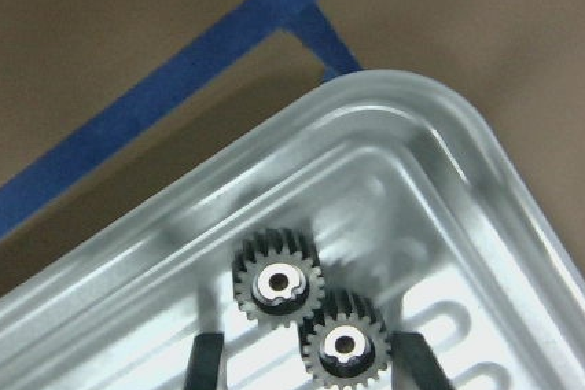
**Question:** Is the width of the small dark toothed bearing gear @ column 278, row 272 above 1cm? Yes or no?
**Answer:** Yes.

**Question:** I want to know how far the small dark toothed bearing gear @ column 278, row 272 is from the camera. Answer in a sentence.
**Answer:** Looking through the camera, the small dark toothed bearing gear @ column 278, row 272 is about 146mm away.

